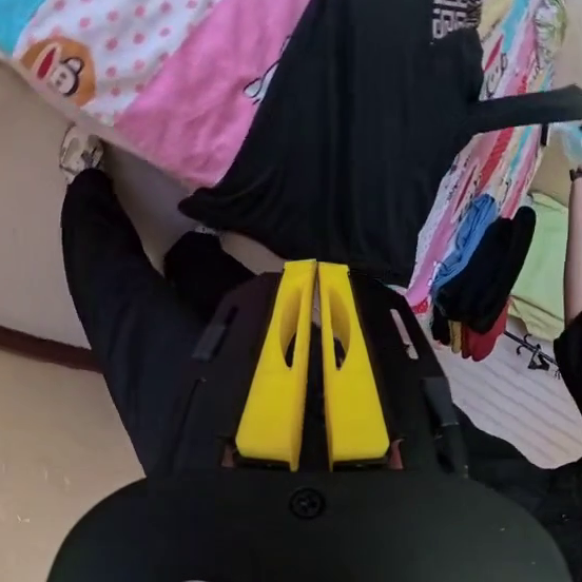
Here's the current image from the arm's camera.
**Which is farther out, the spot at pixel (373,47) or the spot at pixel (536,274)?**
the spot at pixel (536,274)

**How far is the spot at pixel (478,64) to the spot at pixel (505,196)?**
75.1 centimeters

**How far from the spot at pixel (507,84) is the spot at pixel (373,47)?**
63.6 centimeters

